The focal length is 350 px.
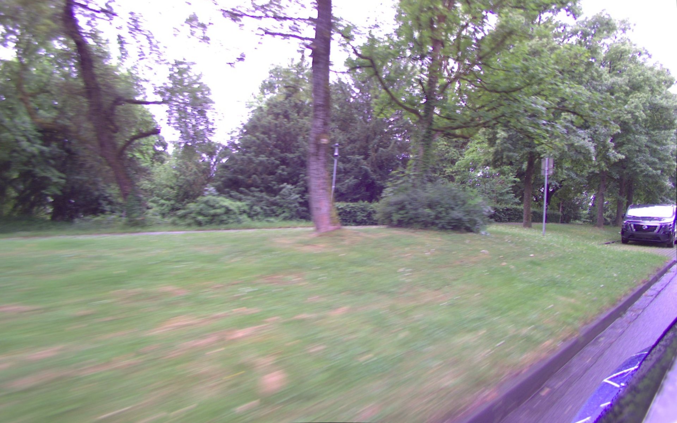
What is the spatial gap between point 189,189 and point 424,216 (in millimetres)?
24072

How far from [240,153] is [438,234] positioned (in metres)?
13.4

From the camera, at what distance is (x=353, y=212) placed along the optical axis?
61.0 feet

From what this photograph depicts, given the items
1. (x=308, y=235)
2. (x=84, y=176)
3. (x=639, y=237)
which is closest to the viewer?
(x=308, y=235)

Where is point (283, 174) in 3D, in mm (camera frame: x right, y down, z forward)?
(-2898, -1833, 20094)

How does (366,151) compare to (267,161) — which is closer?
(267,161)

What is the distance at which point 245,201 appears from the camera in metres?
18.0

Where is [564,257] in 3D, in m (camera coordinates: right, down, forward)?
(5.29, 1.11, 8.03)

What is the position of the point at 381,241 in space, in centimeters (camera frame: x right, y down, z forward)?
(104, 71, 762)

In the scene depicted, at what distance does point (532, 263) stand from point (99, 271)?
24.6 feet

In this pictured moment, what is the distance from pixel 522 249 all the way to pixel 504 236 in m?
1.68

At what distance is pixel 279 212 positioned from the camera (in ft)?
61.9

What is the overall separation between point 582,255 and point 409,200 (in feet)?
14.5

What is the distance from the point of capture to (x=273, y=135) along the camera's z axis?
65.5 feet

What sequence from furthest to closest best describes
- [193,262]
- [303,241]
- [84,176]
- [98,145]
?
[84,176]
[98,145]
[303,241]
[193,262]

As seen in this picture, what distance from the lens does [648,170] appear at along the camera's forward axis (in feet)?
65.5

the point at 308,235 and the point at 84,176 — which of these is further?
the point at 84,176

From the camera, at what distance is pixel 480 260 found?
6.84 metres

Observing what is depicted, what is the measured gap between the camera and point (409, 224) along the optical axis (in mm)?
10252

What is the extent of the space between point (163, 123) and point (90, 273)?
11563mm

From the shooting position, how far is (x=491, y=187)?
28997 mm

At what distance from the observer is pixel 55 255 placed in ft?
17.4

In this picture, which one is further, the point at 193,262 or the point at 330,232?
the point at 330,232
